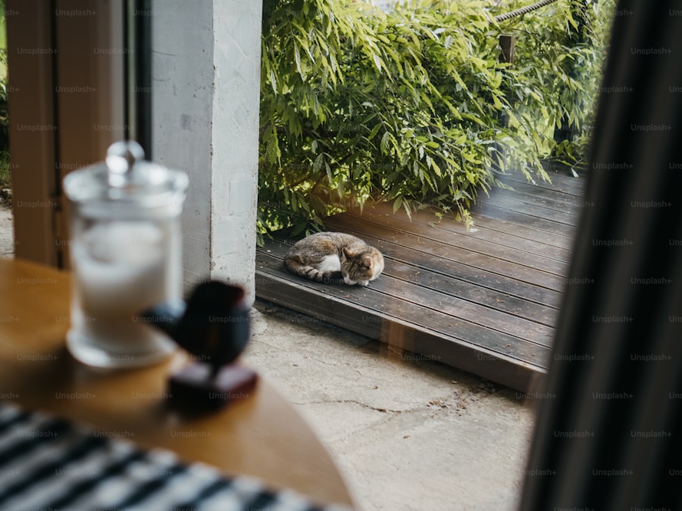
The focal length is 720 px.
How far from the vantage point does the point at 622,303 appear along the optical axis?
72 centimetres

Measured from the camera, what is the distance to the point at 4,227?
1.47 metres

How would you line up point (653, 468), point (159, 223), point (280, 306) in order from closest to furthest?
point (159, 223), point (653, 468), point (280, 306)

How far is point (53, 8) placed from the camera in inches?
45.3

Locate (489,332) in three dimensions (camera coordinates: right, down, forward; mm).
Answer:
(460, 238, 2232)

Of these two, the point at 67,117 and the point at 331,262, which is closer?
the point at 67,117

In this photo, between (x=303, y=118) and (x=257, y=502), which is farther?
(x=303, y=118)

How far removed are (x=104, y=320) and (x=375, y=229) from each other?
7.34 feet

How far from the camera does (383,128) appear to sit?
2796 millimetres

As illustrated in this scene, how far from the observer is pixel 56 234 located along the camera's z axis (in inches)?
48.9

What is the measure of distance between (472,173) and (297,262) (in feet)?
2.42

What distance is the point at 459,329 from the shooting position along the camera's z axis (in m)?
2.24

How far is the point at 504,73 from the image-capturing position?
252 cm

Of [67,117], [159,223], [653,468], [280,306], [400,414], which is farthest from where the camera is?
[280,306]

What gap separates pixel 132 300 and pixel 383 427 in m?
1.30

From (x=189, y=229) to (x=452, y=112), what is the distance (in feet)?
3.87

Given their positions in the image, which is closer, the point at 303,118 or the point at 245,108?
the point at 245,108

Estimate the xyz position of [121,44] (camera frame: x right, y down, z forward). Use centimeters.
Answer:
(-36, -35, 118)

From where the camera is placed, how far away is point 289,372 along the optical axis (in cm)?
208

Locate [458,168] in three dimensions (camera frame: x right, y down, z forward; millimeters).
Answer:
(440, -328, 2697)

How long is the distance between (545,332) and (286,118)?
1233 mm

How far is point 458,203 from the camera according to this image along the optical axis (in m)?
2.80

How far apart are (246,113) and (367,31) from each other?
746 millimetres
